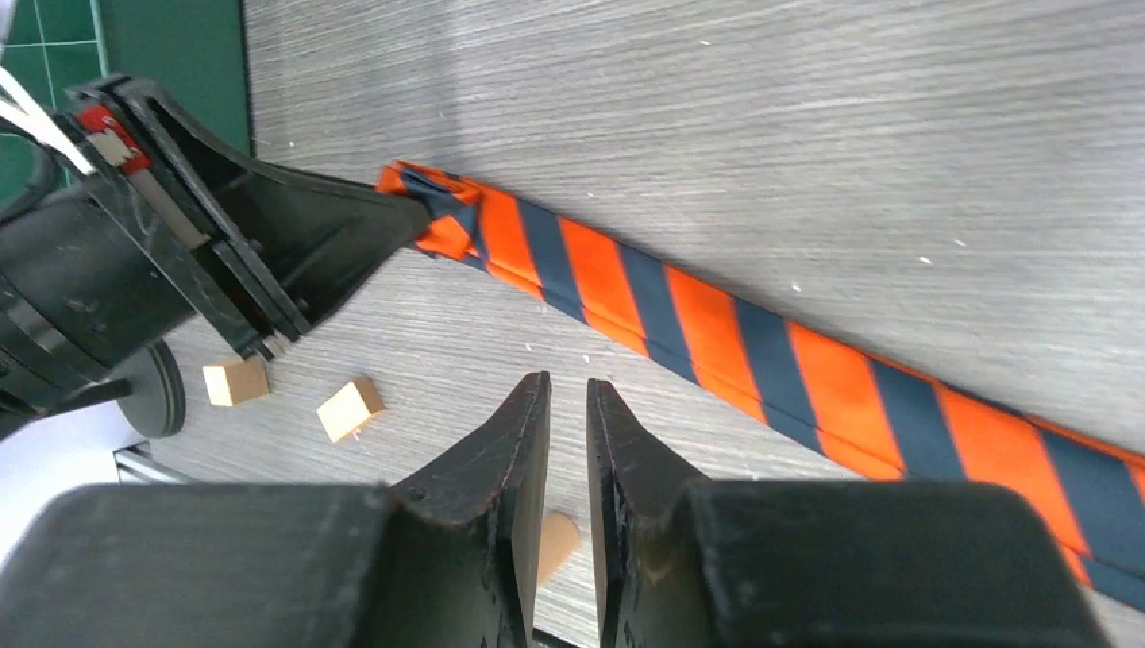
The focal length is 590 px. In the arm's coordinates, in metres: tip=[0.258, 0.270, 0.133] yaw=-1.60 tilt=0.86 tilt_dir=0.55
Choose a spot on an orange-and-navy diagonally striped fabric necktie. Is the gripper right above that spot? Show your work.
Orange-and-navy diagonally striped fabric necktie: at (881, 417)
Going straight down, the gripper lands at: (712, 322)
Offset right in the picture ~ 0.066 m
Offset up in the picture ~ -0.029 m
Picture right, in the arm's axes = (cos(yaw), sin(yaw)) = (cos(-1.60), sin(-1.60)) = (-0.029, -1.000)
Picture up, in the arm's axes = (-sin(yaw), cos(yaw)) = (1.000, -0.029)
Move = offset right * picture right + offset up * picture up = 0.066 * (-0.029, -1.000) + (-0.029) * (1.000, -0.029) = (-0.031, -0.065) m
New position = tip + move = (0.258, 0.270) + (-0.031, -0.065) = (0.227, 0.205) m
Distance to move = sqrt((-0.031)**2 + (-0.065)**2) = 0.072 m
Lined up (within 0.02 m)? 0.072 >= 0.02, so no
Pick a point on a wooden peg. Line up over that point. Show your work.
Wooden peg: at (351, 405)
Going straight down, the gripper lands at: (712, 322)
Offset right in the picture ~ -0.231 m
Offset up in the picture ~ -0.079 m
Picture right, in the arm's axes = (cos(yaw), sin(yaw)) = (cos(-1.60), sin(-1.60)) = (-0.029, -1.000)
Picture up, in the arm's axes = (-sin(yaw), cos(yaw)) = (1.000, -0.029)
Move = offset right * picture right + offset up * picture up = -0.231 * (-0.029, -1.000) + (-0.079) * (1.000, -0.029) = (-0.072, 0.233) m
New position = tip + move = (0.258, 0.270) + (-0.072, 0.233) = (0.186, 0.503) m
Distance to move = sqrt((-0.072)**2 + 0.233**2) = 0.244 m
Lined up before moving (within 0.02 m)? 0.244 >= 0.02, so no
